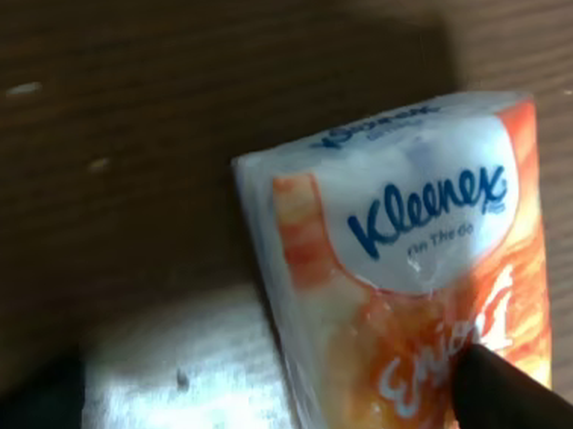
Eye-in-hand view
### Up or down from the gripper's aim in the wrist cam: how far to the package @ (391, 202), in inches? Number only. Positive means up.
1.5

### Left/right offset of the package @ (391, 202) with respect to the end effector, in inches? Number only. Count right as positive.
0.7

